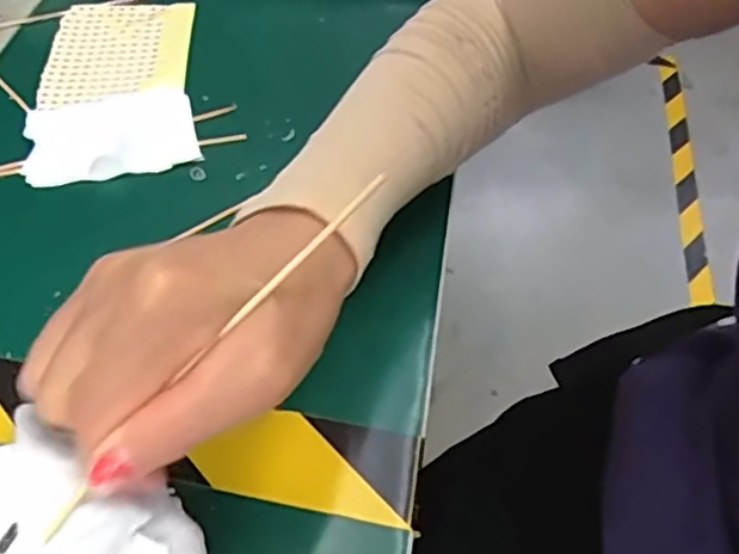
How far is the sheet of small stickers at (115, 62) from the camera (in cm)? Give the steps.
Edge pixels: (47, 58), (188, 56)
Real span ≈ 9.1 cm
Apparent span = √((188 − 47)² + (58 − 56)²) = 141 px
Focal length ≈ 740 px
Distance from the camera = focal length × real span ÷ apparent span = 740 × 9.1 ÷ 141 = 47.8 cm
